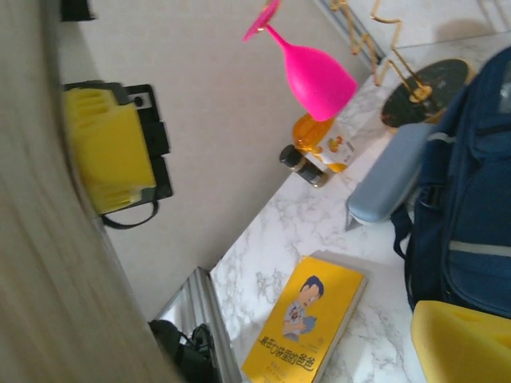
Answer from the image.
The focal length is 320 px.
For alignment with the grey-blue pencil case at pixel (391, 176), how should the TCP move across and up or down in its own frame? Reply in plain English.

It's 19.4 cm to the right and 9.5 cm down.

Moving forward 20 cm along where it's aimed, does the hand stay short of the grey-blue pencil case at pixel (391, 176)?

yes

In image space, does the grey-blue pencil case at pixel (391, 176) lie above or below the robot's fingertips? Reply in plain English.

The grey-blue pencil case at pixel (391, 176) appears above the robot's fingertips in the photo.

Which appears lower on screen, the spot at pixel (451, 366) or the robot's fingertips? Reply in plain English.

The spot at pixel (451, 366) is lower in the shot.

